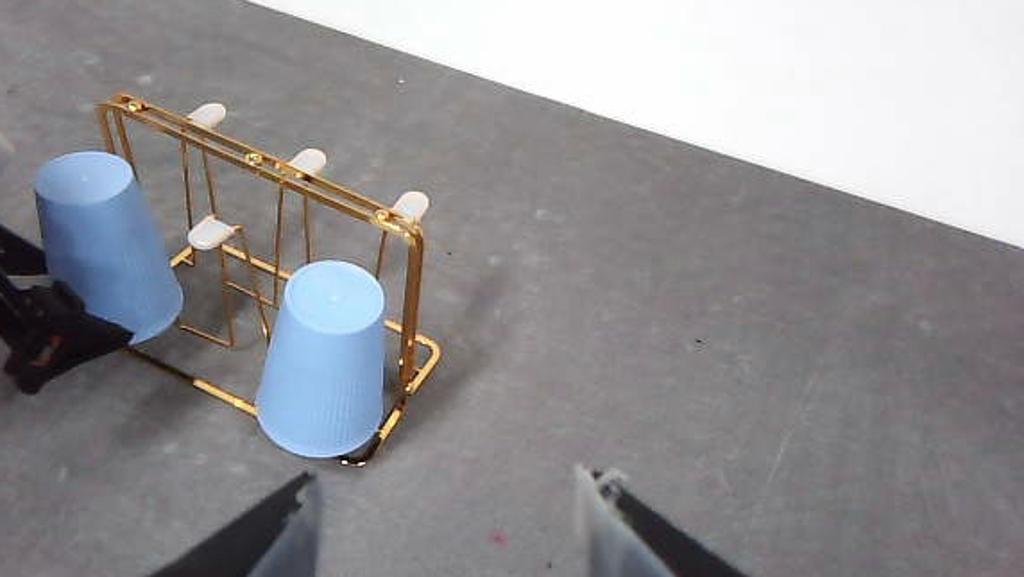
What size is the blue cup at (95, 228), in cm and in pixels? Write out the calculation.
Actual size ≈ 12.3 cm
Edges: (68, 154), (136, 341)
Size in the image = √((136 - 68)² + (341 - 154)²) = 199 px
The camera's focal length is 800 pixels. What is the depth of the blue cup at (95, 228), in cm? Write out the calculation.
Distance from the camera = focal length × actual size / size in the image = 800 × 12.3 / 199 = 49.4 cm
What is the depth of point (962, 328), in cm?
72.3
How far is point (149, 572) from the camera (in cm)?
48.3
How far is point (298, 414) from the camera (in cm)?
48.5
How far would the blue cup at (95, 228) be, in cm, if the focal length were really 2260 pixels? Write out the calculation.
Distance from the camera = focal length × actual size / size in the image = 2260 × 12.3 / 199 = 139.7 cm
